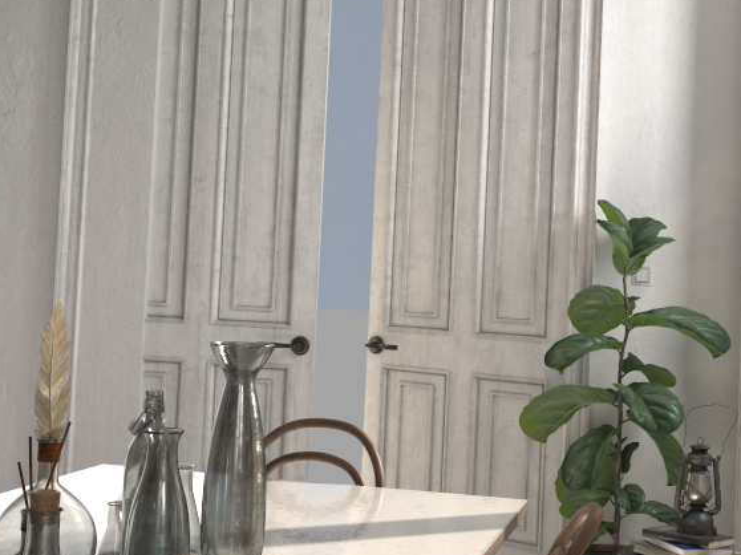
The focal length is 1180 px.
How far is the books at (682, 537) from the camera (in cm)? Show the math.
Edge pixels: (642, 534), (734, 540)
Real span ≈ 26.5 cm
Span in pixels = √((734 − 642)² + (540 − 534)²) = 92 px
Distance = focal length × real span ÷ span in pixels = 1180 × 26.5 ÷ 92 = 339.9 cm
